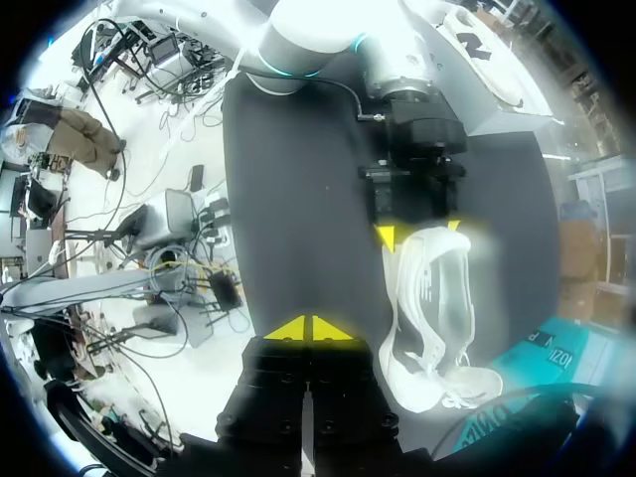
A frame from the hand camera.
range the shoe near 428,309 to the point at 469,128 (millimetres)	301
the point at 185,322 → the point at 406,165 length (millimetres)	972
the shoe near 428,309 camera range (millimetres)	227
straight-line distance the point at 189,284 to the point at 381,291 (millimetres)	1007
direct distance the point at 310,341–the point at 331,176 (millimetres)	231
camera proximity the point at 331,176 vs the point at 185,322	point at 331,176
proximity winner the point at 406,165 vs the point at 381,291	point at 406,165
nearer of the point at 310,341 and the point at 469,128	point at 310,341
